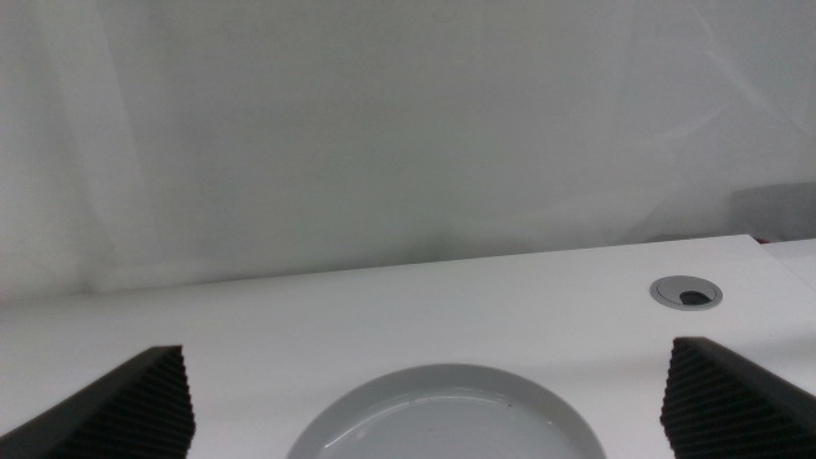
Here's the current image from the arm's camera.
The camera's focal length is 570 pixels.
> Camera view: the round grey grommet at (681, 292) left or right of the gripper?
Right.
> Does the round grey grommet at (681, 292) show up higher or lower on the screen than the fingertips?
Higher.
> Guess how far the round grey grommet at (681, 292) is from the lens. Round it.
50 cm.
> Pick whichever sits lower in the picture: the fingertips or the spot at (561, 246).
The fingertips.
